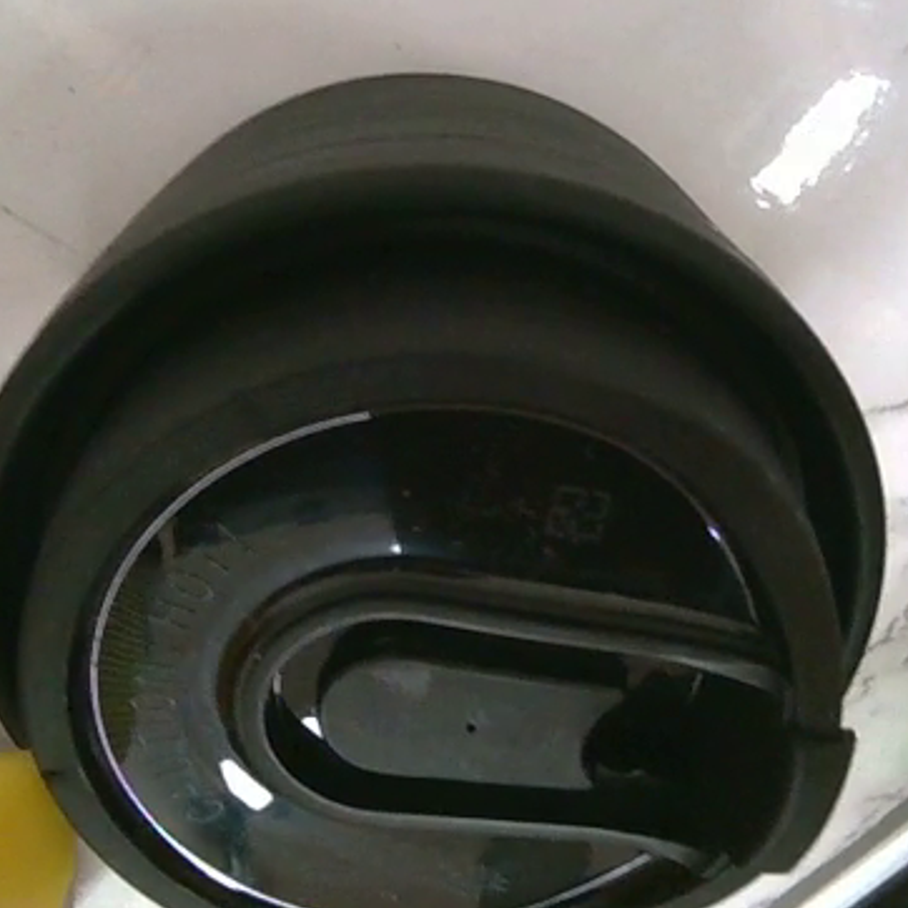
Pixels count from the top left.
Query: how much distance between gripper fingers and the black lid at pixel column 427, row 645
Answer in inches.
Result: 0.9 inches
